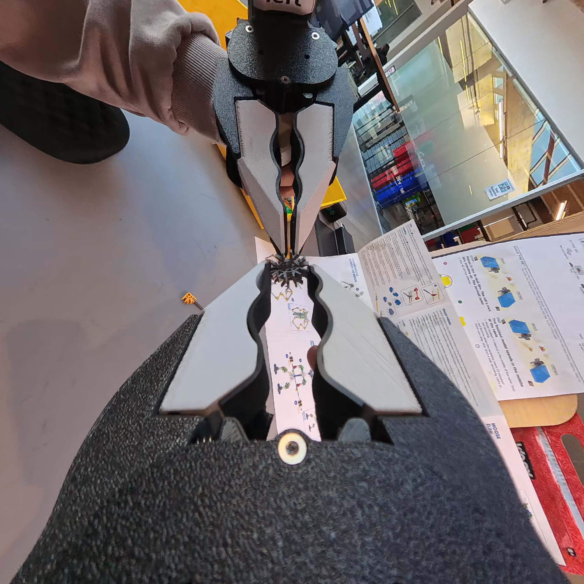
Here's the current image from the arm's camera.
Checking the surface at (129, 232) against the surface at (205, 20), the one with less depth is the surface at (205, 20).
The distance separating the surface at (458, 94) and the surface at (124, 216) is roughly 602.9 cm.
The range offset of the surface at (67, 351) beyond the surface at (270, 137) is 6.3 cm.
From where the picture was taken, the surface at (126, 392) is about 6.7 cm away.
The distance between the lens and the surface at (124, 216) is 29.1 cm.
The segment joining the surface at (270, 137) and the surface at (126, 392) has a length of 15.3 cm.
